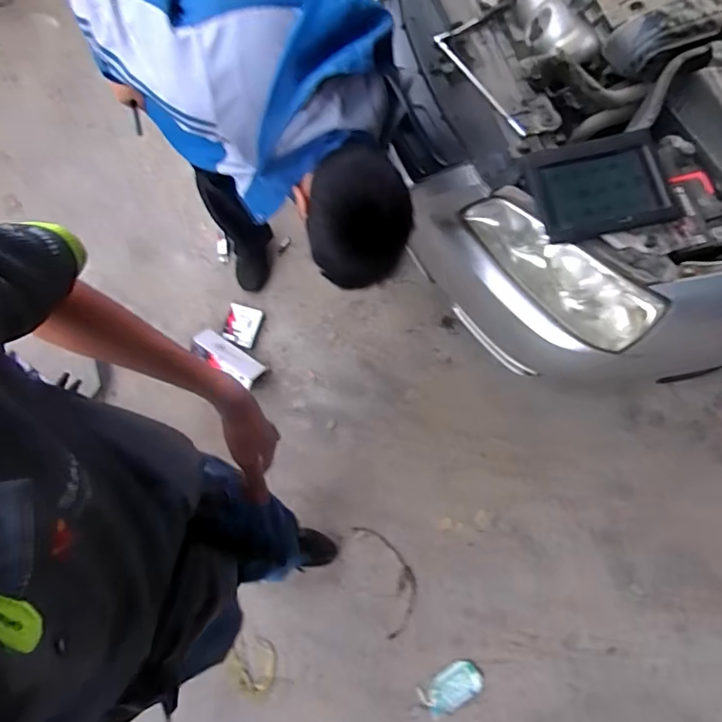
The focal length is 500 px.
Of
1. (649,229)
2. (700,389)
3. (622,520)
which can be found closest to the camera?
(649,229)

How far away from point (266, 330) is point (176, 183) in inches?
23.99

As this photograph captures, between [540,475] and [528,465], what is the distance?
45 mm

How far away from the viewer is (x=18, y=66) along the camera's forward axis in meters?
1.820

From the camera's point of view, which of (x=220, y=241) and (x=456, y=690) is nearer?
(x=456, y=690)

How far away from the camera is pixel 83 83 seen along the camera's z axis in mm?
1815

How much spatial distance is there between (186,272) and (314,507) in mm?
861

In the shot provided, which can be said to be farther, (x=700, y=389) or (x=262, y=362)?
(x=700, y=389)

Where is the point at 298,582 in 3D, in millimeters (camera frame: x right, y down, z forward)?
(-176, 625, 1408)

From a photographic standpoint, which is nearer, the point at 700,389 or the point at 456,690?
the point at 456,690

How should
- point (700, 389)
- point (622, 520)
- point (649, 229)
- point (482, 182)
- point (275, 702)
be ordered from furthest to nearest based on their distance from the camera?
1. point (700, 389)
2. point (622, 520)
3. point (275, 702)
4. point (482, 182)
5. point (649, 229)

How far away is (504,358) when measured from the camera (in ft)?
4.457

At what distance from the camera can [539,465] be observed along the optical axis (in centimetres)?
156.9

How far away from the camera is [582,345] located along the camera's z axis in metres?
1.118

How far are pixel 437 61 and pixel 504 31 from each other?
0.179 meters

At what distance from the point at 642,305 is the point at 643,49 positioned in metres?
0.576

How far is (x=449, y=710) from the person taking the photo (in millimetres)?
1349

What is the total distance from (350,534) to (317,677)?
1.258ft

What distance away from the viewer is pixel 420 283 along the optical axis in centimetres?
169.4

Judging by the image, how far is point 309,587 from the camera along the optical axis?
1410 mm

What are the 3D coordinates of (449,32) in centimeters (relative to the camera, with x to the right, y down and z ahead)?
(20.8, -76.6, 116.4)

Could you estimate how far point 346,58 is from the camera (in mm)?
790

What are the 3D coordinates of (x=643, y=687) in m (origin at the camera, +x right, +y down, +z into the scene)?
(0.749, 0.866, 1.324)
